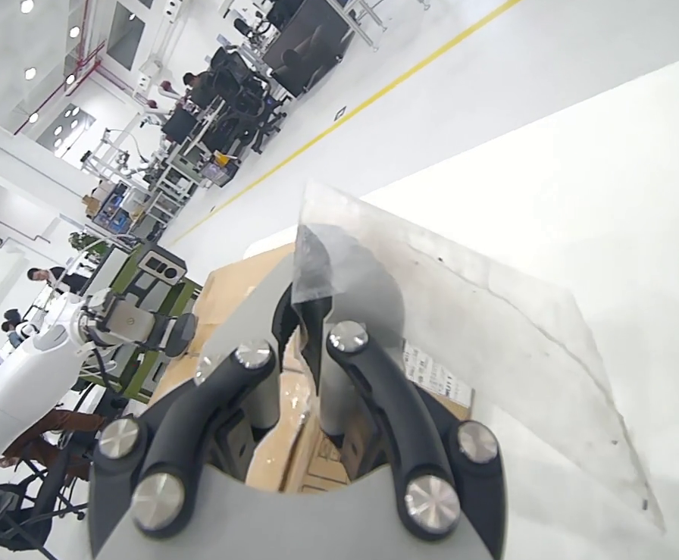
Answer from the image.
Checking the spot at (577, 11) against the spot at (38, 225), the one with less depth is the spot at (577, 11).
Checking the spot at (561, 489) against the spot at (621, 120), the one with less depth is the spot at (561, 489).
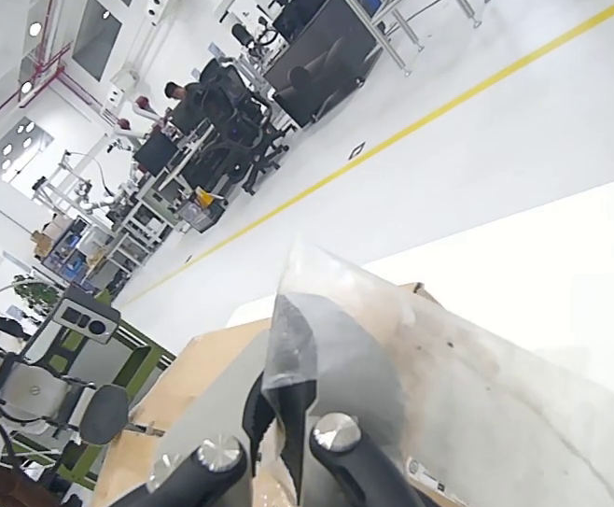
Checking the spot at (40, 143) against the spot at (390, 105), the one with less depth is the spot at (390, 105).
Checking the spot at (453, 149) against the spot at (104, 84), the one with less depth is the spot at (453, 149).
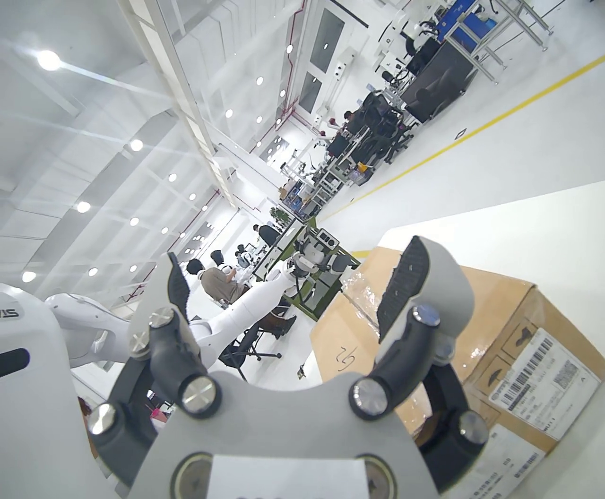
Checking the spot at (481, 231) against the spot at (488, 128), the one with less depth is the spot at (481, 231).
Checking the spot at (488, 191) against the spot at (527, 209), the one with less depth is the spot at (527, 209).
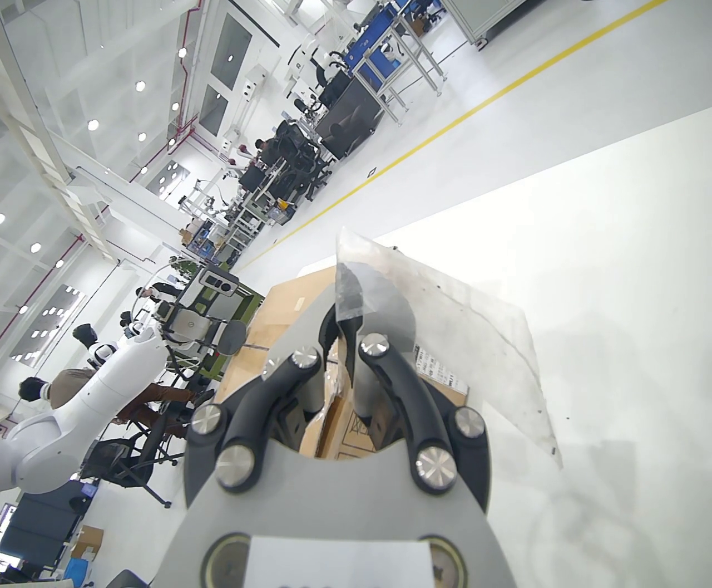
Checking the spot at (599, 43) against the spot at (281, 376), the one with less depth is the spot at (281, 376).
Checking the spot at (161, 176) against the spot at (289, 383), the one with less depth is the spot at (289, 383).
